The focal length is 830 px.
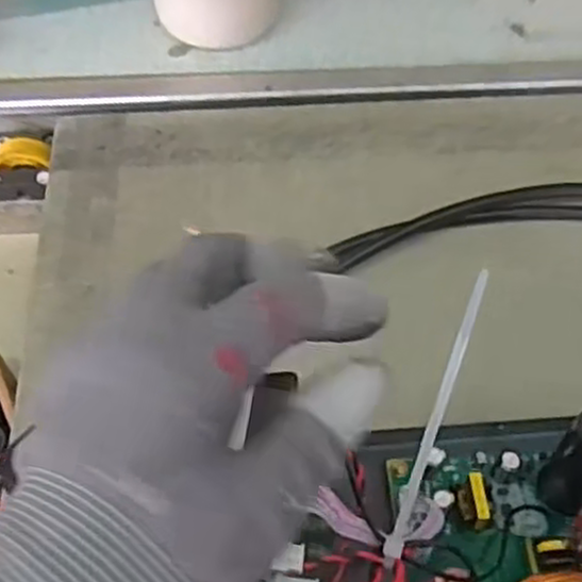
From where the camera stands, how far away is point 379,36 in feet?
2.041

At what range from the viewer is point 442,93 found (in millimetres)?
585

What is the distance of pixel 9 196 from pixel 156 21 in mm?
172

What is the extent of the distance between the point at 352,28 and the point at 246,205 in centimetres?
17.9

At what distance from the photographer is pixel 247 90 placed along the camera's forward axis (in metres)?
0.593

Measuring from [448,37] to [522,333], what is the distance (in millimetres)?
252

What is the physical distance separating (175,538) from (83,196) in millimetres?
399

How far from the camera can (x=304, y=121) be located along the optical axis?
1.890 feet

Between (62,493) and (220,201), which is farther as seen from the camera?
(220,201)

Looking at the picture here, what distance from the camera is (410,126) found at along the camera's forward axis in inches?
22.46

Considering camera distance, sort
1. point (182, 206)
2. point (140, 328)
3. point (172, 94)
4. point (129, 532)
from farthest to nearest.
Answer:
point (172, 94), point (182, 206), point (140, 328), point (129, 532)

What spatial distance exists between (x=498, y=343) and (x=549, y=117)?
0.567ft

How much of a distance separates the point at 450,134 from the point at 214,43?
0.183 meters

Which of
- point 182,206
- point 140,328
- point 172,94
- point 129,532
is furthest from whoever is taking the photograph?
point 172,94

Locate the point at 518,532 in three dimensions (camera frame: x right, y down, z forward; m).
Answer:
(0.095, 0.102, 0.351)

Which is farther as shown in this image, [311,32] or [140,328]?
[311,32]

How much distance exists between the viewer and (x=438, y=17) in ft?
2.072

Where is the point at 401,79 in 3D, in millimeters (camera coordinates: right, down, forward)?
(78, -151, 607)

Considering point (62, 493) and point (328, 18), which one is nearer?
point (62, 493)

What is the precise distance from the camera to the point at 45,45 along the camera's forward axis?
61.8cm

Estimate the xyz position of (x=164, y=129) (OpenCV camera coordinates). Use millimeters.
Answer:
(-88, -112, 577)

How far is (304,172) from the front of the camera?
0.553 meters

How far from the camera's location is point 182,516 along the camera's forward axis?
185 millimetres
